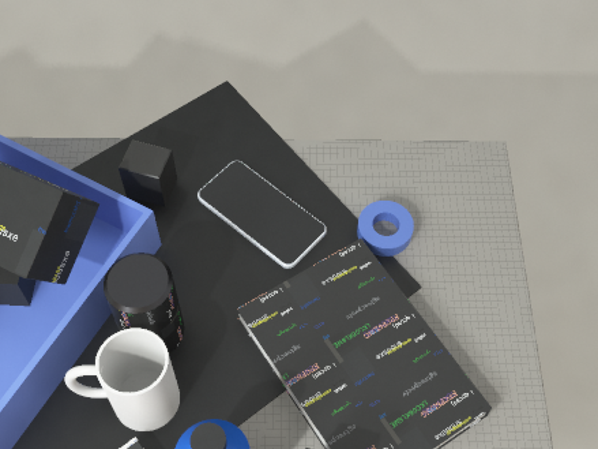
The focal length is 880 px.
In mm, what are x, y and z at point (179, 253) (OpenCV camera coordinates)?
(-136, 33, 1023)

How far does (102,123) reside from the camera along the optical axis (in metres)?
1.871

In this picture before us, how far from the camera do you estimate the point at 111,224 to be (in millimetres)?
1036

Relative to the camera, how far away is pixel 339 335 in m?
0.946

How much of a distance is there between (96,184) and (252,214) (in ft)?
0.589

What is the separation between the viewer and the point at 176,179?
1068mm

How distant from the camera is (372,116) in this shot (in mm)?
1892

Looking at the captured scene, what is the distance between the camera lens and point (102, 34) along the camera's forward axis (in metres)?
1.994

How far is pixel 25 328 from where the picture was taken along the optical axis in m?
0.971

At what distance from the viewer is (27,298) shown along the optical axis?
3.197 feet

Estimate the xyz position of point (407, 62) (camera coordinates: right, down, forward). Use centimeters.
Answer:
(24.5, -36.4, 197.1)
